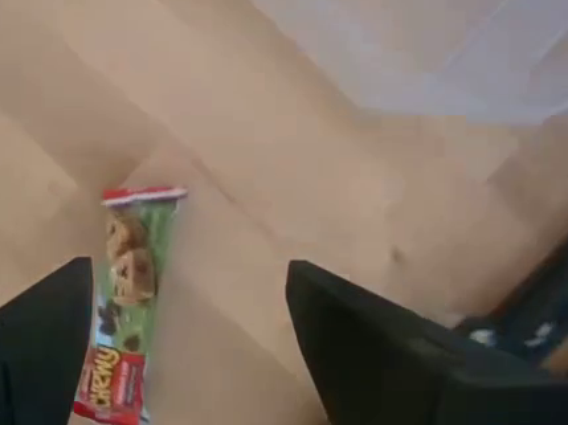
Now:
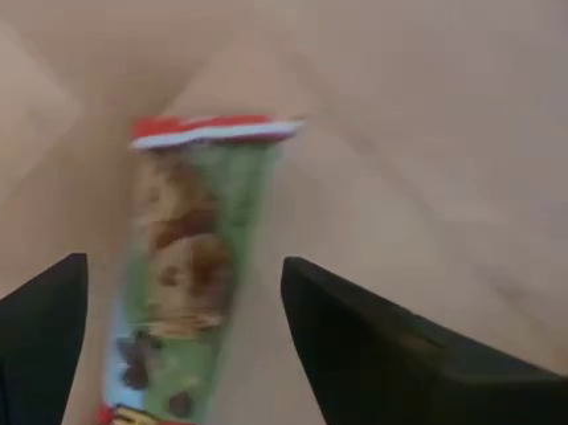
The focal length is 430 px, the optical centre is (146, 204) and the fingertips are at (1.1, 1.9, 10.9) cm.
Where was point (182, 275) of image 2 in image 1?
[129, 271]
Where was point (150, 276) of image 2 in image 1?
[114, 271]
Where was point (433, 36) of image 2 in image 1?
[259, 141]
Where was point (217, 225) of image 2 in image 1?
[147, 244]
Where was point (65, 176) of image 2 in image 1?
[68, 221]
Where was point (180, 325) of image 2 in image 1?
[130, 297]
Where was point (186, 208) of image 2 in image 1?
[130, 235]
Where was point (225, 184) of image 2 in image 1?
[150, 222]
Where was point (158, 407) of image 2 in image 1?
[120, 344]
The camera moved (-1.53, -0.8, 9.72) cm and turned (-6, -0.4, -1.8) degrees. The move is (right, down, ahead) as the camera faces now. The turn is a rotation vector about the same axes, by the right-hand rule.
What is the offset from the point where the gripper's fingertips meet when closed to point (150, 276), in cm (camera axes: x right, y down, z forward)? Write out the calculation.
Same point in image 1: (114, 271)
Lens distortion: small
Without the rotation = (114, 271) rotated by (6, 0.4, 1.8) degrees = (116, 224)
Disparity in y = 224 - 276 = -52 px
Pixels from centre = 224 - 204 = 20 px
Depth = (focal length * move down - pixels from centre * move ahead) / disparity = (430 * (-0.8) - 20 * 9.72) / (-52) = (-344 - 194.4) / (-52) = -538.4 / (-52) = 10.4 cm
Right of the camera = (x - centre x) * depth / focal length = (150 - 146) * 10.4 / 430 = 0.1 cm
Down from the camera = (y - centre y) * depth / focal length = (276 - 204) * 10.4 / 430 = 1.7 cm
From the fingertips = (right, down, depth) - fingertips = (0.1, 1.7, 10.4) - (1.1, 1.9, 10.9) = (-1.0, -0.2, -0.5) cm
Between the fingers? yes
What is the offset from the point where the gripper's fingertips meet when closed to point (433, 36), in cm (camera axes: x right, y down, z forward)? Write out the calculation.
Same point in image 1: (259, 141)
Lens distortion: small
Without the rotation = (259, 141) rotated by (6, 0.4, 1.8) degrees = (267, 98)
Disparity in x = 267 - 433 = -166 px
Pixels from centre = 267 - 146 = 121 px
Depth = (focal length * move right - pixels from centre * move ahead) / disparity = (430 * (-1.53) - 121 * 9.72) / (-166) = (-657.9 - 1176.12) / (-166) = -1834.02 / (-166) = 11.0 cm
Right of the camera = (x - centre x) * depth / focal length = (433 - 146) * 11.0 / 430 = 7.3 cm
Down from the camera = (y - centre y) * depth / focal length = (36 - 204) * 11.0 / 430 = -4.3 cm
From the fingertips = (right, down, depth) - fingertips = (7.3, -4.3, 11.0) - (1.1, 1.9, 10.9) = (6.2, -6.2, 0.1) cm
Between the fingers? no
